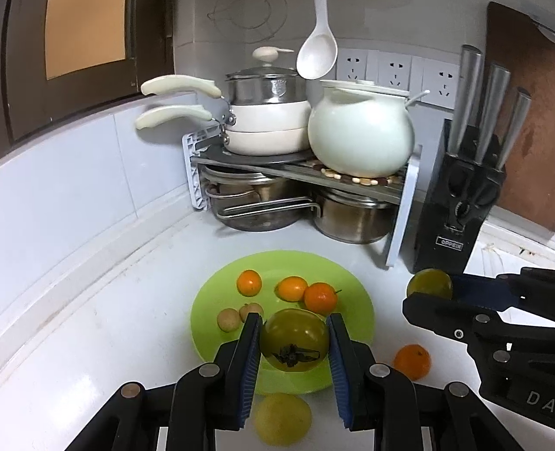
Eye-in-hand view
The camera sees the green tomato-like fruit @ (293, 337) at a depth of 9.9 cm.
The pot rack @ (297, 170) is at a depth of 39.5 cm.
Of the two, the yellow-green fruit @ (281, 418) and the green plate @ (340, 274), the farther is the green plate.
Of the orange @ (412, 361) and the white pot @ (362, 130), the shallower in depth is the orange.
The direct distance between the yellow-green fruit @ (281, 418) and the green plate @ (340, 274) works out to 22.1 cm.
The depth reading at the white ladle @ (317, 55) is 37.3 cm.
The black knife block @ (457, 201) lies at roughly 28.9 cm from the camera.
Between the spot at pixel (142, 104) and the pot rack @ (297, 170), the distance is 29.7 cm.
